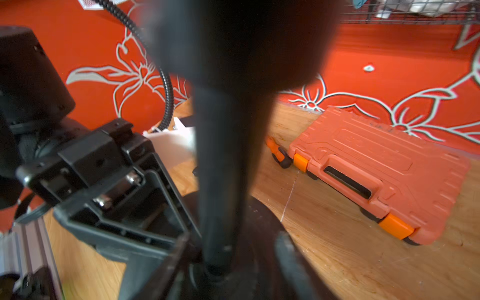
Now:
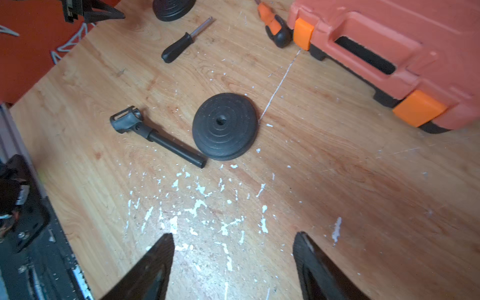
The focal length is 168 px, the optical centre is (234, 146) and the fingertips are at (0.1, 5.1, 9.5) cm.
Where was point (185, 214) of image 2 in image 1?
out of view
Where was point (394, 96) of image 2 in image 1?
[376, 216]
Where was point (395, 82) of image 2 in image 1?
[374, 207]
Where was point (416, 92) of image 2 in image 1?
[390, 216]
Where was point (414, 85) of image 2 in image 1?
[387, 211]
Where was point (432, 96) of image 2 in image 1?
[402, 220]
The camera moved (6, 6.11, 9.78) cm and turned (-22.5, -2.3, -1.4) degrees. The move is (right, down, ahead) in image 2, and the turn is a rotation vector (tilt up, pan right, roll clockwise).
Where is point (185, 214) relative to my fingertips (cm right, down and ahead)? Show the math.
Same point in image 1: out of view, so can't triangulate
Depth ≈ 25.9 cm
Right of the camera ≈ -7.7 cm
Down from the camera ≈ 9.8 cm
From the fingertips = (right, down, depth) - fingertips = (-7.7, 9.8, 25.9) - (0.1, 5.1, 9.5) = (-7.8, 4.7, 16.4) cm
If I closed now, would that point be between the fingertips? no
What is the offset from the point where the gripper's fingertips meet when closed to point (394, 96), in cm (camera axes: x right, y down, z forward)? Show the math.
Same point in image 1: (376, 216)
Lens distortion: small, but non-square pixels can throw off triangulation
Depth ≈ 21.7 cm
Right of the camera ≈ 20.7 cm
Down from the camera ≈ -6.0 cm
From the fingertips = (right, down, depth) - fingertips = (20.7, -6.0, 21.7) - (0.1, 5.1, 9.5) = (20.6, -11.1, 12.2) cm
If I closed now, would that point be between the fingertips? no
